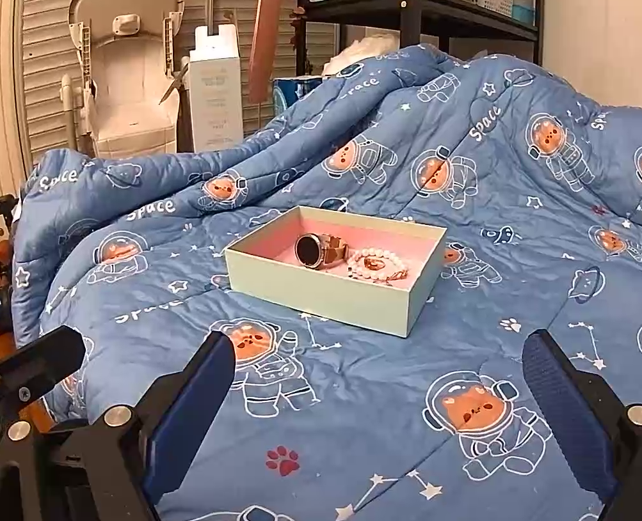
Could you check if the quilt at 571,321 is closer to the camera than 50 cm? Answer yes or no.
Yes
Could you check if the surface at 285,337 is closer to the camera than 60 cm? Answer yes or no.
Yes
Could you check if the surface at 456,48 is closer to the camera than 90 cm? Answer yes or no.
No
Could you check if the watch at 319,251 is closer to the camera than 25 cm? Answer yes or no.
No
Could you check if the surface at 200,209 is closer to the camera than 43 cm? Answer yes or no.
No
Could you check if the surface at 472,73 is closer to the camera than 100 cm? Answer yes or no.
Yes
